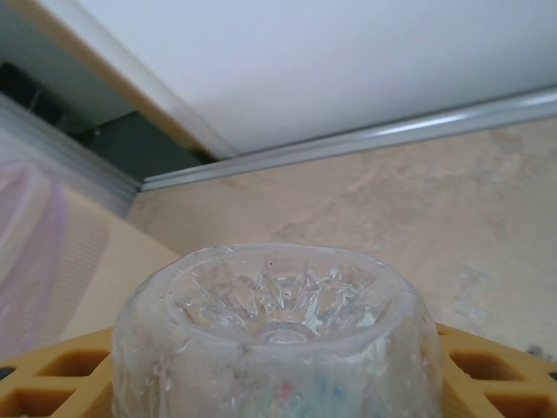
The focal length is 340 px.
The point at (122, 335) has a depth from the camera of 0.067 meters.
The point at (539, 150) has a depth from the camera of 0.388 meters.
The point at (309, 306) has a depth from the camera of 0.093 meters.
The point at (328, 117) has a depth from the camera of 0.624 meters.
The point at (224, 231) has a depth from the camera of 0.616 meters.
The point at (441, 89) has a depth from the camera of 0.511 meters.
